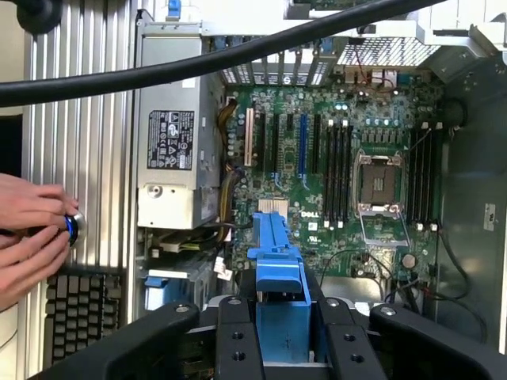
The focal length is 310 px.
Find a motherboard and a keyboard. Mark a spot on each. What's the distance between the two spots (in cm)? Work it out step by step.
Motherboard: pixel (338, 157), depth: about 47.1 cm
Keyboard: pixel (83, 300), depth: about 49.2 cm
Difference across the image: about 45.8 cm
Depth difference = 49.2 - 47.1 = 2.1 cm
Total distance = sqrt(difference across the image^2 + depth difference^2) = sqrt(45.8^2 + 2.1^2) = 45.8 cm
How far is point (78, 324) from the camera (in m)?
0.50
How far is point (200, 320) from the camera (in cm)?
10.5
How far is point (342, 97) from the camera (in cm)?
47.1
